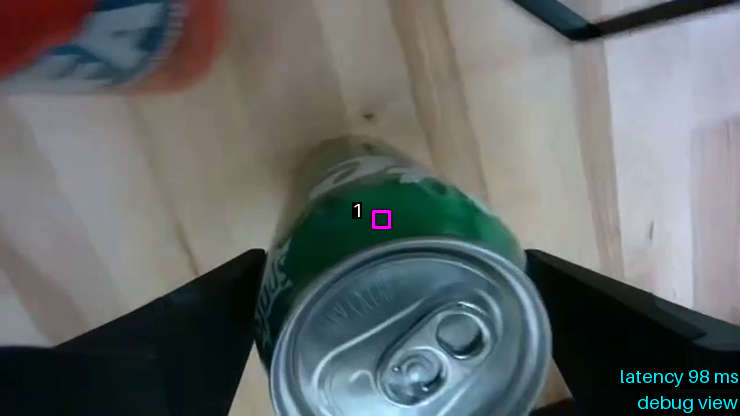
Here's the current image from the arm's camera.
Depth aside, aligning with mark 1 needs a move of 0.8 centimetres left and 2.9 centimetres up.
